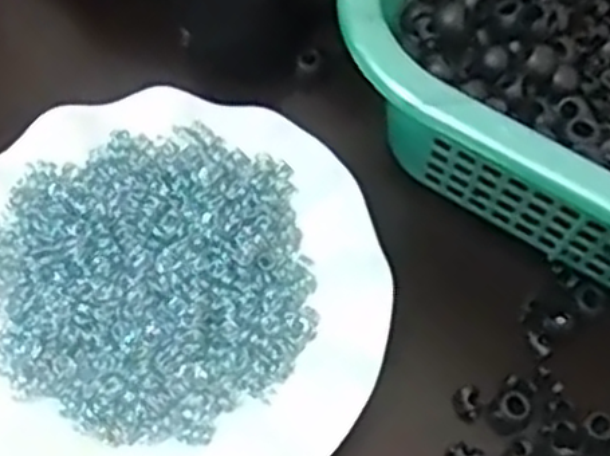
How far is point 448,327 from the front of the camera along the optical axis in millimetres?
375

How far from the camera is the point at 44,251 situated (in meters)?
0.36

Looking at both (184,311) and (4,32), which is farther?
(4,32)

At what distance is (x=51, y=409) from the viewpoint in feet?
1.11

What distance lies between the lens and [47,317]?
13.75 inches

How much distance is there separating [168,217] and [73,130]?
60mm

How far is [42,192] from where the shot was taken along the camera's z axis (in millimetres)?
371

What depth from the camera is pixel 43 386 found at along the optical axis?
341mm

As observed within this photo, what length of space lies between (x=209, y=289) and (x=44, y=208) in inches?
3.07

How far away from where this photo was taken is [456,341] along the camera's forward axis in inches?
14.68

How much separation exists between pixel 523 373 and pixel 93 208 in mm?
191

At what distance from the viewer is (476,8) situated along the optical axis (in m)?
0.37

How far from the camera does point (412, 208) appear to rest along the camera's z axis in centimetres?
40.2

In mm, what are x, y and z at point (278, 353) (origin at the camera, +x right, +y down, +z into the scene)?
(-11, 51, 355)

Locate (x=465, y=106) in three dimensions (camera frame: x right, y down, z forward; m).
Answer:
(0.055, -0.042, 0.314)

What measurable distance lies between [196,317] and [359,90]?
0.14m

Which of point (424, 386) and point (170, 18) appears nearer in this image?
point (424, 386)

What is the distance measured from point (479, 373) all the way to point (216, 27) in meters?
0.20

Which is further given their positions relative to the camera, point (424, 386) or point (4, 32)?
point (4, 32)

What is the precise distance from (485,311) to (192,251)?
4.96 inches

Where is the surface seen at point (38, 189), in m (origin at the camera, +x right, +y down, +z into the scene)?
(-0.113, -0.016, 0.371)
